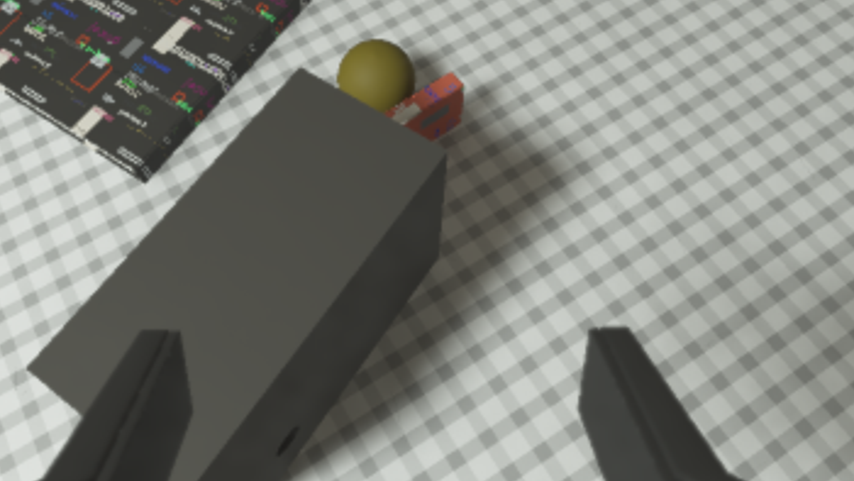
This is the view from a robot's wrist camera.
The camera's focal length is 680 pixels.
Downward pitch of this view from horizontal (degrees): 67
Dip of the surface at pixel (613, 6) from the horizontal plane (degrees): 0
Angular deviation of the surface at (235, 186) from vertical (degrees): 90
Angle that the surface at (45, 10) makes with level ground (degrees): 0
